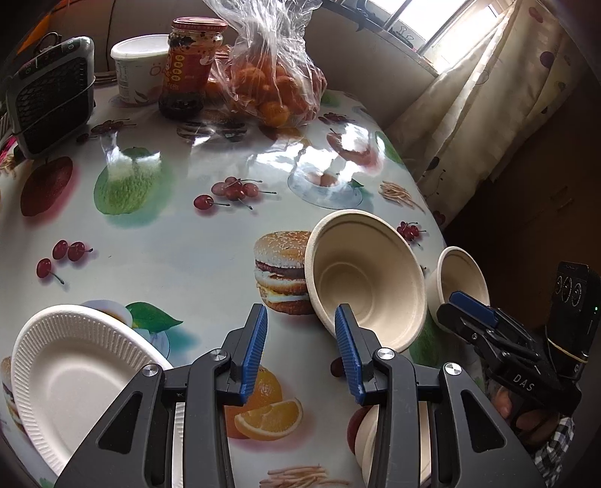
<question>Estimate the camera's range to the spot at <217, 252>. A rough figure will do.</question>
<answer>188mm, roughly.</answer>
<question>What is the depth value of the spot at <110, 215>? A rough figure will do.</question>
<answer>155mm, roughly.</answer>
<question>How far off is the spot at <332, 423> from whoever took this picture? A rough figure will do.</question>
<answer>About 161mm.</answer>
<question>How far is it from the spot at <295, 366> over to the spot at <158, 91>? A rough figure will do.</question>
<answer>~371mm</answer>
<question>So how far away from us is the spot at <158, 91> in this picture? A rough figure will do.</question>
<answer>The spot at <158, 91> sits about 216mm away.</answer>
